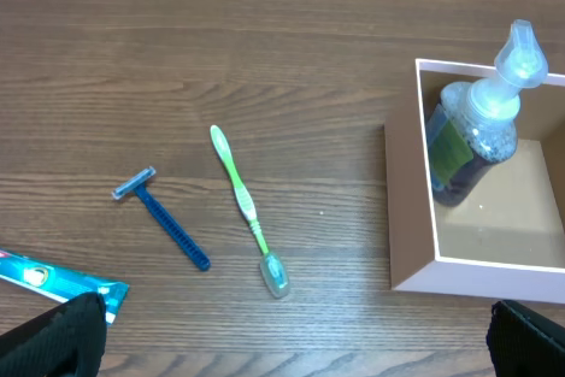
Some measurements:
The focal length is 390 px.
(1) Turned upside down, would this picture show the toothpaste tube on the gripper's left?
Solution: no
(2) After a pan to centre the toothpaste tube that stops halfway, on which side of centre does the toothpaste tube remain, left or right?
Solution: left
